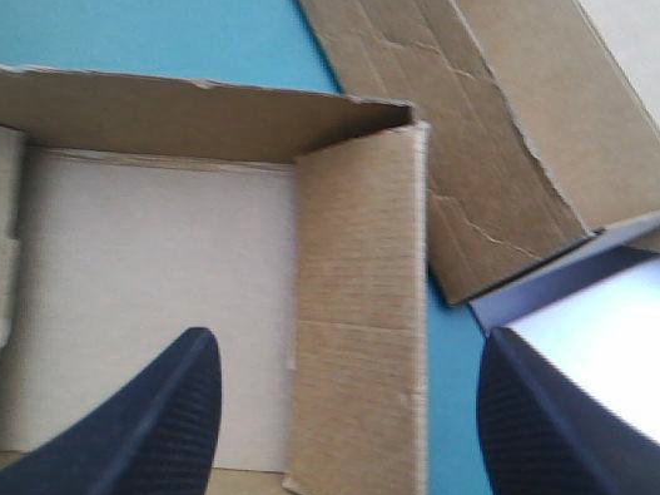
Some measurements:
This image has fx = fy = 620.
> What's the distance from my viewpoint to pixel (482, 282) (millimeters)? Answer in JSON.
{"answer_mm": 345}
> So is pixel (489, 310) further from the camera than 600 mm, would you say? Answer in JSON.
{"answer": false}
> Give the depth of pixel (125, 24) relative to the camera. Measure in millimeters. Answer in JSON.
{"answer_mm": 400}
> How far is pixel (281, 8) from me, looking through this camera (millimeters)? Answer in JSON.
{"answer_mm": 414}
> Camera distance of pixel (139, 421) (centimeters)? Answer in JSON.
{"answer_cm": 8.6}
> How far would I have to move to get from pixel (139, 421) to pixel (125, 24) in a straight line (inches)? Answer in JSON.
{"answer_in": 14.6}
